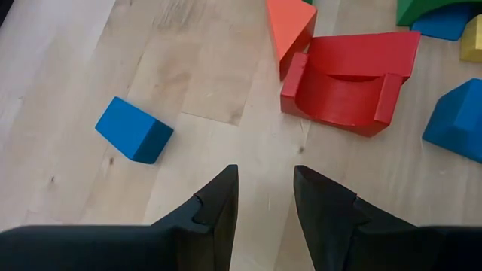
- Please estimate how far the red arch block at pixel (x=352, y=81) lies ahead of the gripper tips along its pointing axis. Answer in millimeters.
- 59 mm
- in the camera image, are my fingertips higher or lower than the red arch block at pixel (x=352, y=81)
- Lower
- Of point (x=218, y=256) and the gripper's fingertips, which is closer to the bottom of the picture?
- Point (x=218, y=256)
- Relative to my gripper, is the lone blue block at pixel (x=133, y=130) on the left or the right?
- Left
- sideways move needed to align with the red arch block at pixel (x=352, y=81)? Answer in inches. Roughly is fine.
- Right: 2 in
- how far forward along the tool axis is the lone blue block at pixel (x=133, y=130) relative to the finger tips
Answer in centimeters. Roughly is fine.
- 5 cm
